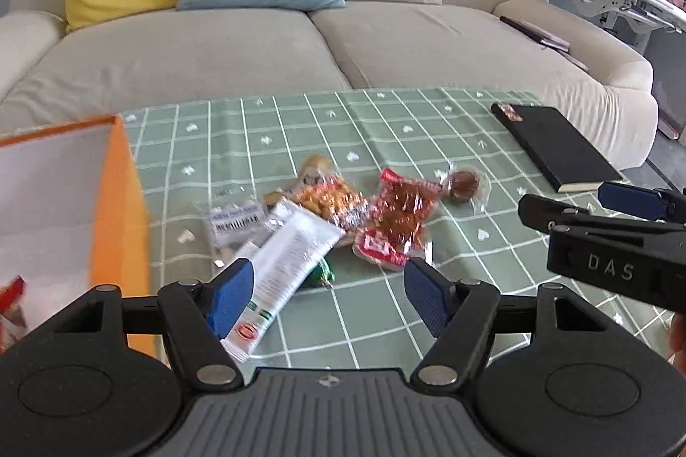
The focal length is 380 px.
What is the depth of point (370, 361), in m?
0.25
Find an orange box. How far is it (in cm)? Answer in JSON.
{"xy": [67, 227], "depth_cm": 31.1}
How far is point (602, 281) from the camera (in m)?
0.11
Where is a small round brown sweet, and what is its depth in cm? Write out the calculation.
Location: (462, 186)
Endpoints: (463, 202), (464, 171)
Size in pixels = √((464 − 463)² + (202 − 171)²) = 31 px
Actual size ≈ 3.2 cm
Distance from the camera = focal length × actual size ÷ size in pixels = 380 × 3.2 ÷ 31 = 39.2 cm
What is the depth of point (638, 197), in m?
0.17
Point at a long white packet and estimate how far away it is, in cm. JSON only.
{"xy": [294, 238], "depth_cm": 29.5}
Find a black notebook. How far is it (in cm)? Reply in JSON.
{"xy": [566, 159], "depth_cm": 45.3}
